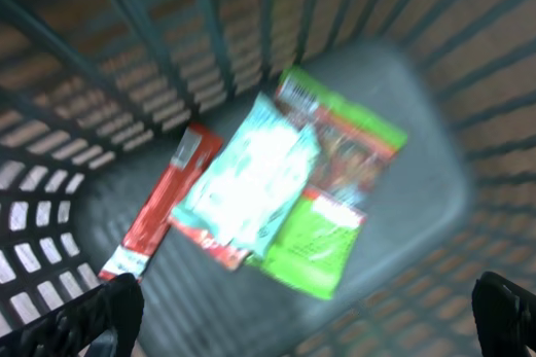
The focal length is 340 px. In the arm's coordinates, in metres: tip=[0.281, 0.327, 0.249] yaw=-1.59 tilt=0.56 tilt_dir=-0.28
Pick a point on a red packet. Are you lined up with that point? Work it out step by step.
Red packet: at (200, 145)
Where the gripper would land: (273, 231)
Error right in the picture ~ -0.066 m
Error up in the picture ~ 0.075 m
Picture right, in the arm's axes = (cos(yaw), sin(yaw)) = (cos(-1.59), sin(-1.59)) = (-0.019, -1.000)
Picture up, in the arm's axes = (-sin(yaw), cos(yaw)) = (1.000, -0.019)
Move = error right * picture right + error up * picture up = -0.066 * (-0.019, -1.000) + 0.075 * (1.000, -0.019) = (0.076, 0.065) m
New position = tip + move = (0.281, 0.327) + (0.076, 0.065) = (0.357, 0.392) m
Length of the move = sqrt(0.076**2 + 0.065**2) = 0.100 m
Lined up (within 0.02 m)? 0.100 >= 0.02, so no
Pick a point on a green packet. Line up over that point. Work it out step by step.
Green packet: at (362, 141)
Where the gripper would land: (273, 231)
Error right in the picture ~ 0.086 m
Error up in the picture ~ 0.084 m
Picture right, in the arm's axes = (cos(yaw), sin(yaw)) = (cos(-1.59), sin(-1.59)) = (-0.019, -1.000)
Picture up, in the arm's axes = (-sin(yaw), cos(yaw)) = (1.000, -0.019)
Move = error right * picture right + error up * picture up = 0.086 * (-0.019, -1.000) + 0.084 * (1.000, -0.019) = (0.082, -0.088) m
New position = tip + move = (0.281, 0.327) + (0.082, -0.088) = (0.363, 0.239) m
Length of the move = sqrt(0.082**2 + (-0.088)**2) = 0.120 m
Lined up already (within 0.02 m)? 0.120 >= 0.02, so no
